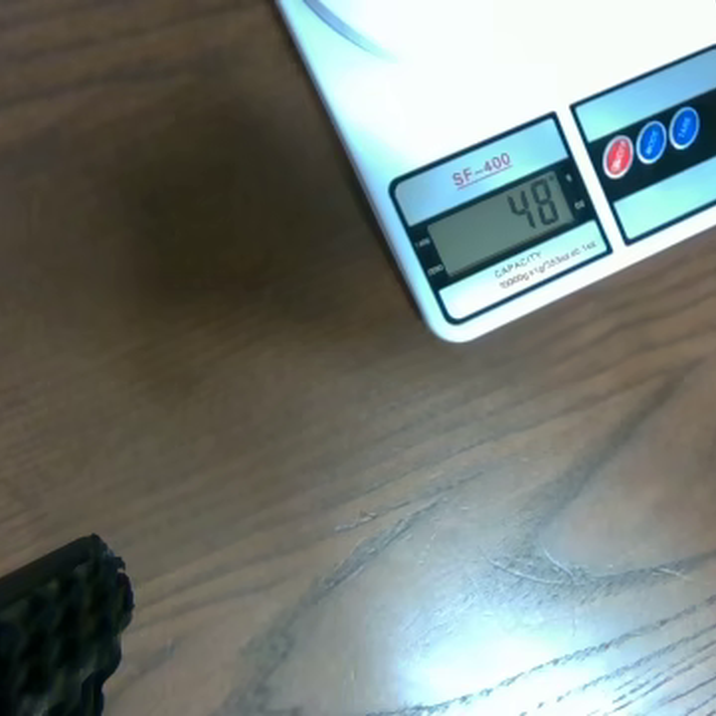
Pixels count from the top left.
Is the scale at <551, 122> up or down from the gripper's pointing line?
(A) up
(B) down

(A)

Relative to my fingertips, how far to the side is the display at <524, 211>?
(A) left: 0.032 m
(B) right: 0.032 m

(B)

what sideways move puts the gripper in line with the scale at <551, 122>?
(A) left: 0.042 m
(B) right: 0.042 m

(B)

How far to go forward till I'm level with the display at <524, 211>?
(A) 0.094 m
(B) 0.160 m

(B)

